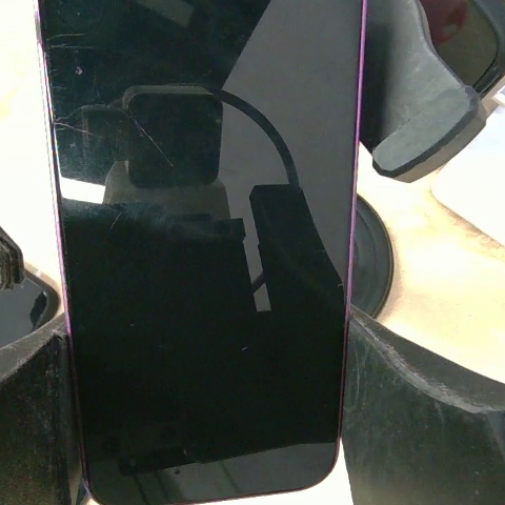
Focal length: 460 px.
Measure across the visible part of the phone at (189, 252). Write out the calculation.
True span ≈ 6.9 cm
Edge pixels: (62, 252), (350, 252)
Apparent span = 350 - 62 = 288 px
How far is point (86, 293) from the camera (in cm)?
10.7
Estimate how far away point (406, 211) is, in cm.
27.8
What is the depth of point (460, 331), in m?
0.26
